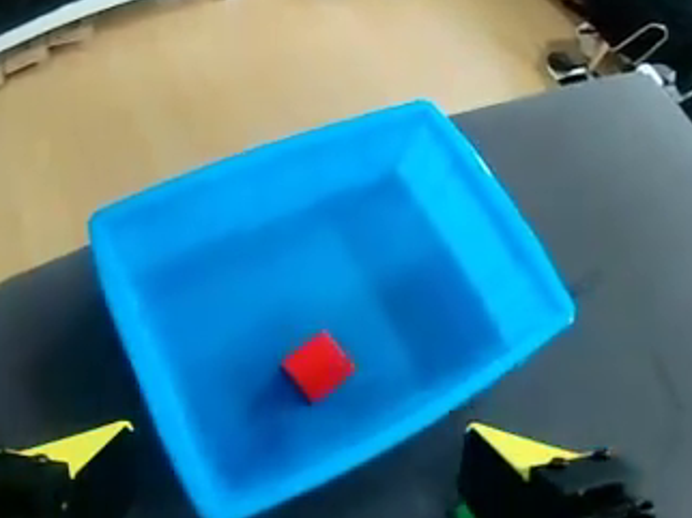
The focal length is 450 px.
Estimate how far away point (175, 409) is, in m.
0.188
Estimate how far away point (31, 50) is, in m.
1.253
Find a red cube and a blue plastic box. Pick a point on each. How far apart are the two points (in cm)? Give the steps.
Red cube: at (316, 368), depth: about 23.8 cm
Blue plastic box: at (370, 233), depth: about 30.8 cm
Offset across the image: about 8.7 cm
Depth offset = 30.8 - 23.8 = 7.0 cm
Total distance = sqrt(offset across the image^2 + depth offset^2) = sqrt(8.7^2 + 7.0^2) = 11.2 cm
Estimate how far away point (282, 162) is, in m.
0.252
